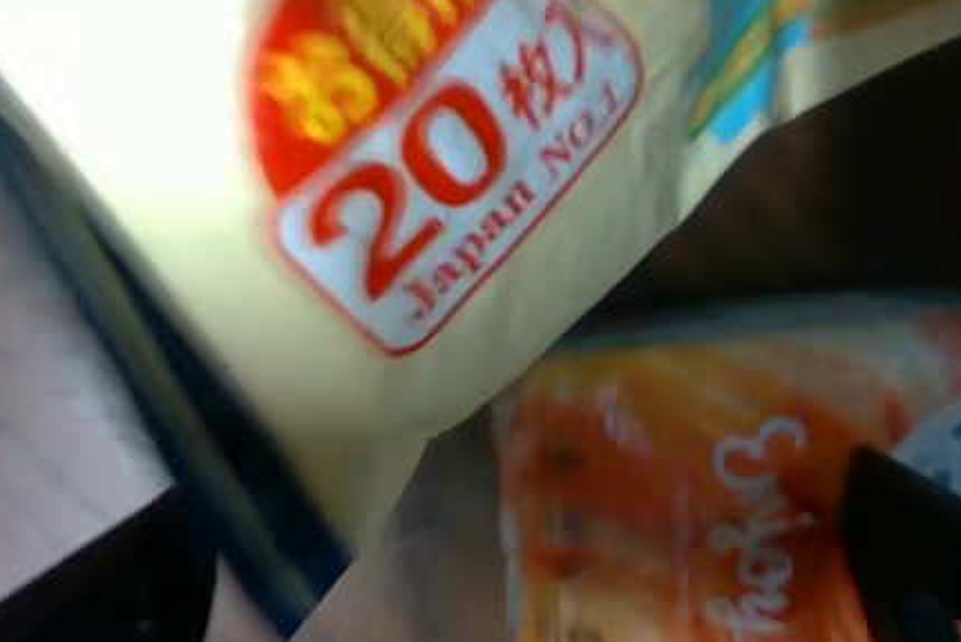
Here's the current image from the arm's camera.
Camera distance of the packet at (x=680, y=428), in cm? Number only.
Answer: 8.5
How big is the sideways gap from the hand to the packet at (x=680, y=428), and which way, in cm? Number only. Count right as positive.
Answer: 2.1
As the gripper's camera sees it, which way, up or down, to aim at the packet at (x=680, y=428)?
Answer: up
